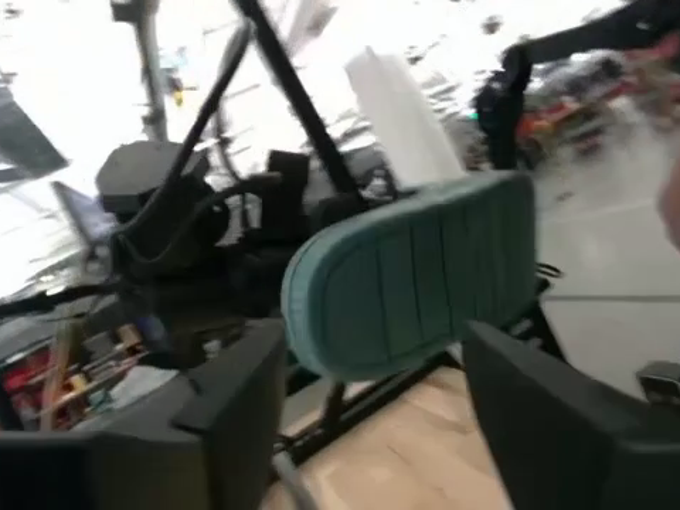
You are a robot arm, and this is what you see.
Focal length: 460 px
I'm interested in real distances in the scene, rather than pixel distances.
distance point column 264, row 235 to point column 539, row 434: 22.7 cm.
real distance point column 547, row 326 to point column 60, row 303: 121.5 cm.
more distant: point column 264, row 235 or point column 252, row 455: Point column 264, row 235.
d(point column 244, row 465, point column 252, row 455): 0.4 cm.
